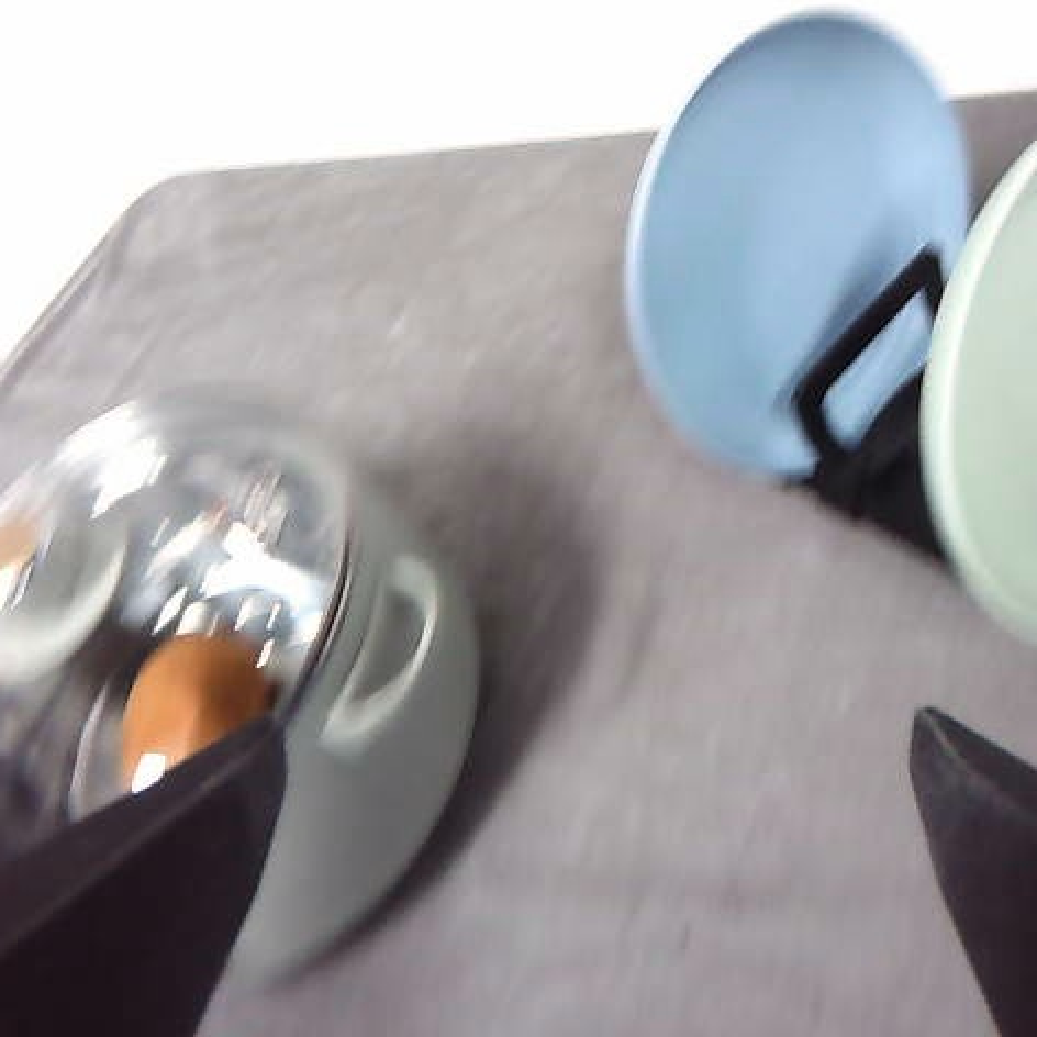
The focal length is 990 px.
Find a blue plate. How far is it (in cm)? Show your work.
Pixel: (807, 170)
Opposite edges: (664, 407), (907, 51)
Span in pixels = sqrt((907 - 664)^2 + (407 - 51)^2) = 431 px
Actual span: about 19.2 cm
Distance = focal length * actual span / span in pixels = 990 * 19.2 / 431 = 44.1 cm
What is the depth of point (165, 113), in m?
0.955
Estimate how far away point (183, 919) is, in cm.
9.8
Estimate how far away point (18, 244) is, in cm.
114.8
